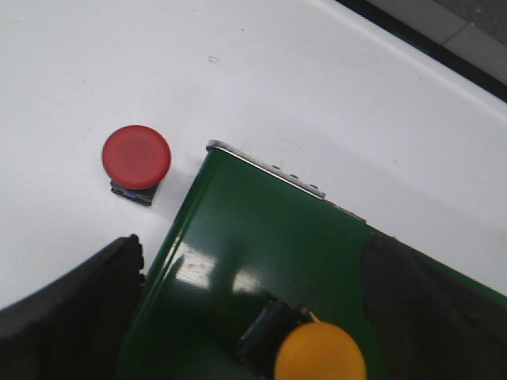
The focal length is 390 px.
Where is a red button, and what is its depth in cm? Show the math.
Pixel: (136, 153)
Endpoints: (102, 157), (170, 157)
Apparent size = 170 − 102 = 68 px
Real size ≈ 3.8 cm
Depth = focal length × real size / apparent size = 390 × 3.8 / 68 = 21.8 cm
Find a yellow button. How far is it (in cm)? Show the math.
Pixel: (318, 351)
Endpoints: (280, 350), (360, 350)
Apparent size = 360 − 280 = 80 px
Real size ≈ 3.3 cm
Depth = focal length × real size / apparent size = 390 × 3.3 / 80 = 16.1 cm
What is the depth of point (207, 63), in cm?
33.0
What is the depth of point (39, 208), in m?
0.277
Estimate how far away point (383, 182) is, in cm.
34.4
